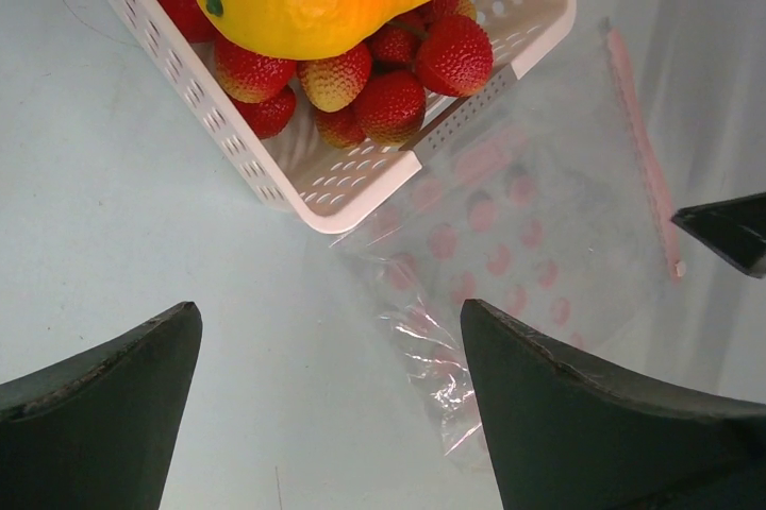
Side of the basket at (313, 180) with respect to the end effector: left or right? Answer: It's left for the basket at (313, 180).
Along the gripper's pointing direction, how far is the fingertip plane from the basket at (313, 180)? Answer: 0.129 m ahead.
